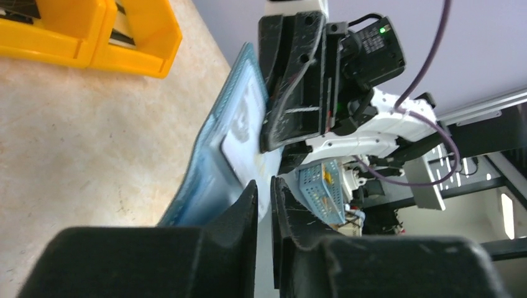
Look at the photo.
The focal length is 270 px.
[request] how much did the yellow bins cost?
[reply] i can't tell what the yellow bins cost from a photo.
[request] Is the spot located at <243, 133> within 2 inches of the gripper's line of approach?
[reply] yep
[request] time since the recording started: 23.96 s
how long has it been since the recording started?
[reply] it's been 23.96 s since the recording started.
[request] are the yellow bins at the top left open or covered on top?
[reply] open on top
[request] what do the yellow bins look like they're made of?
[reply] plastic
